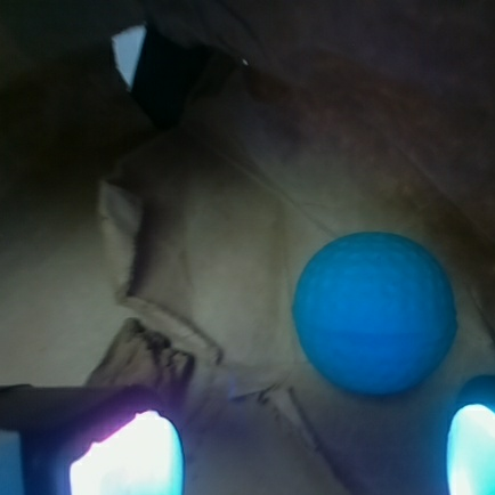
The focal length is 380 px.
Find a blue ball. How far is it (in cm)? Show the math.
Pixel: (373, 297)
Endpoints: (358, 234), (390, 393)
Apparent size = √((390 - 358)² + (393 - 234)²) = 162 px
Physical size ≈ 3.9 cm
Distance from the camera = focal length · physical size / apparent size = 380 · 3.9 / 162 = 9.1 cm
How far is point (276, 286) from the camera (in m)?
0.112
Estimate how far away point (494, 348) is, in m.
0.110
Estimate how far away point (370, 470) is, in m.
0.103
